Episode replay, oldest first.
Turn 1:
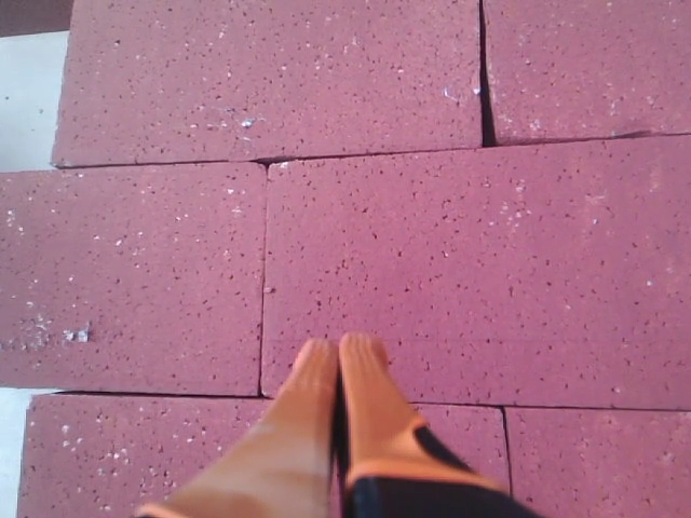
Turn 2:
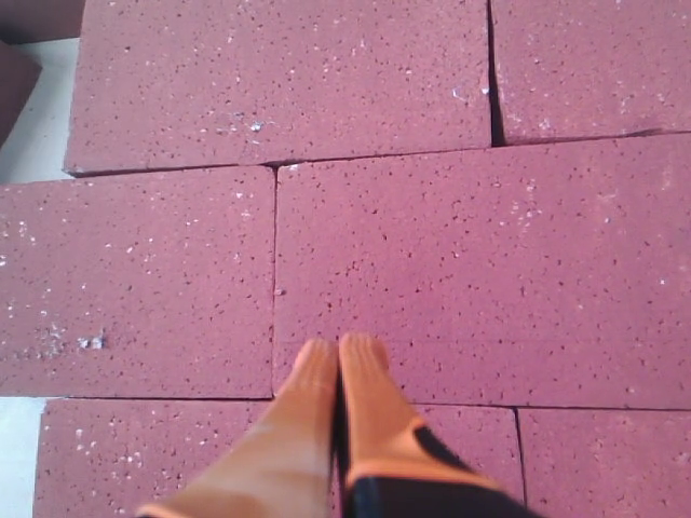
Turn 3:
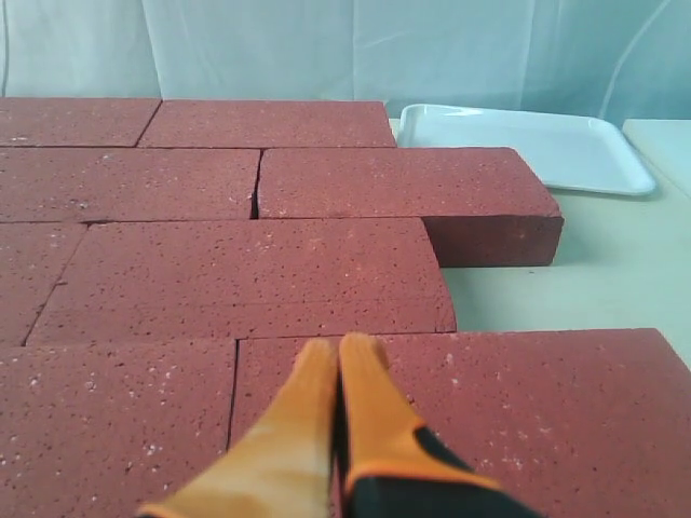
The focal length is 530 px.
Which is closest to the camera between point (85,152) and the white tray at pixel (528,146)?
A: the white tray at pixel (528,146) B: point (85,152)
B
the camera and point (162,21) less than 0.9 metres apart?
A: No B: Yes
B
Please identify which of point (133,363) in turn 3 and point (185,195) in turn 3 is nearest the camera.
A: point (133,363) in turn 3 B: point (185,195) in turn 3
A
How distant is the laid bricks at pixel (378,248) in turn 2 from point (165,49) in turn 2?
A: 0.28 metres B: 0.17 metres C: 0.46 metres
B
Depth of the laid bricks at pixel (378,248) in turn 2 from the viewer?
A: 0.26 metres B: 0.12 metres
A
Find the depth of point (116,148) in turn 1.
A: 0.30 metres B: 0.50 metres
A
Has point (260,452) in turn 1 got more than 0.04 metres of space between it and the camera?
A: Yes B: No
A
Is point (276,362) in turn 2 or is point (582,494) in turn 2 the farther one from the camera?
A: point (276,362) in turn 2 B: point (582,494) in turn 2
A
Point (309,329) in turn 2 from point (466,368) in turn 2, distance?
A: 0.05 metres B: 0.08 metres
B
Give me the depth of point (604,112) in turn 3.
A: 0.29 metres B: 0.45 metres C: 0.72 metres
C
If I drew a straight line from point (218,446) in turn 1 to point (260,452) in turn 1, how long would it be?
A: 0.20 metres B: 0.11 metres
A
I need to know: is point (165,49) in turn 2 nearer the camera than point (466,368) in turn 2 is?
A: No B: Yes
A
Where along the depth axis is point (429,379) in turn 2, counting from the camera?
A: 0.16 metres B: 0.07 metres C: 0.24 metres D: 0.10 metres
C
